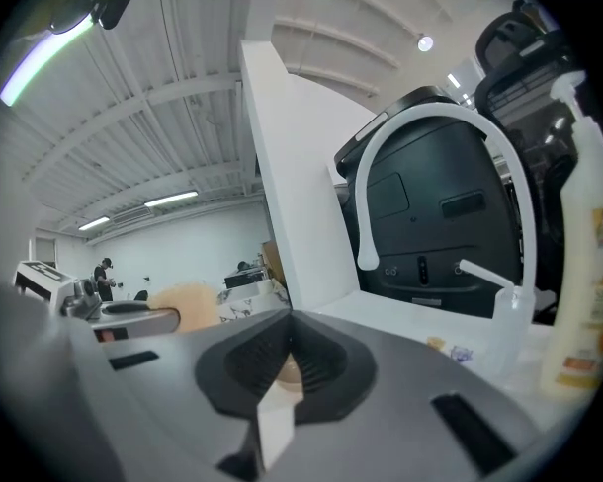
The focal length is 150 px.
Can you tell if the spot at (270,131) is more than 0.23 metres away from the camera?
Yes
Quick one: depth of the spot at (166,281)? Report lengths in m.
2.86 metres
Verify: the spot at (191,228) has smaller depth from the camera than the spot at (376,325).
No
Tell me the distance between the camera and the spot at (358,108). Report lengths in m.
2.15 metres
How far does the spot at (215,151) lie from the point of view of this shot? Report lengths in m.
2.02 metres
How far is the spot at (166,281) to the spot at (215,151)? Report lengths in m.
3.29 metres
